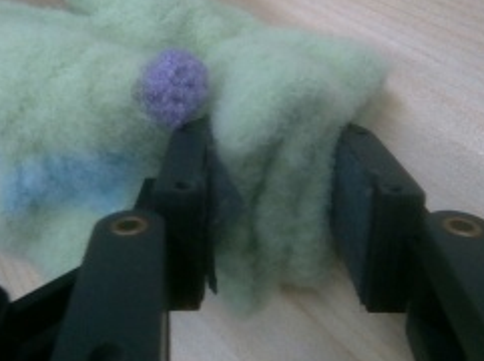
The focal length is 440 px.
[request] Considering the location of the green fuzzy cloth at [41, 65], what displacement along the camera's left/right, up/down and forward/back would the purple pom-pom at [173, 81] need to reach it?
[reply] Left: 38 millimeters, up: 7 millimeters and forward: 22 millimeters
[request] Is the purple pom-pom less wide than 30 millimeters?
[reply] Yes
